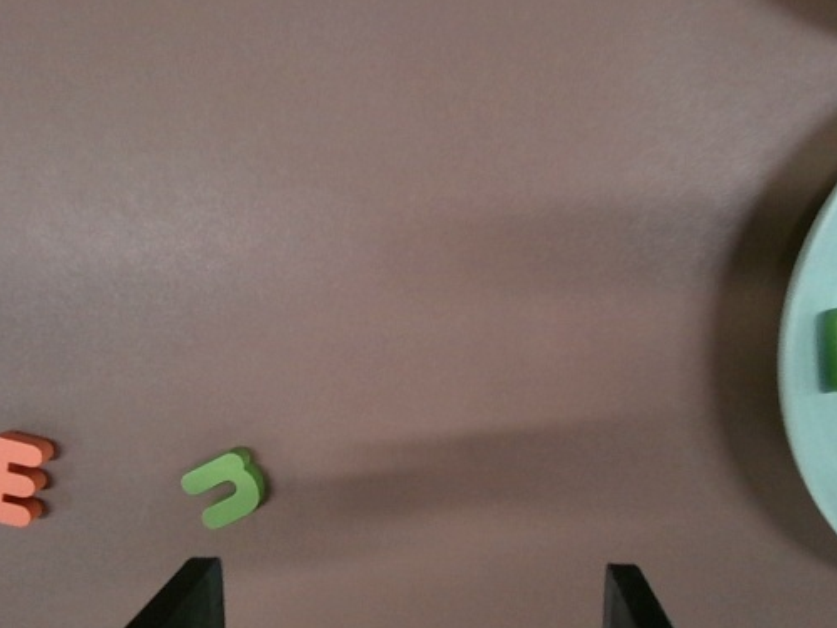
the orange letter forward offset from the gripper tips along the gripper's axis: 6.4 cm.
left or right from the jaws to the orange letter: Left.
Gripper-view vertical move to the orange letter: Up.
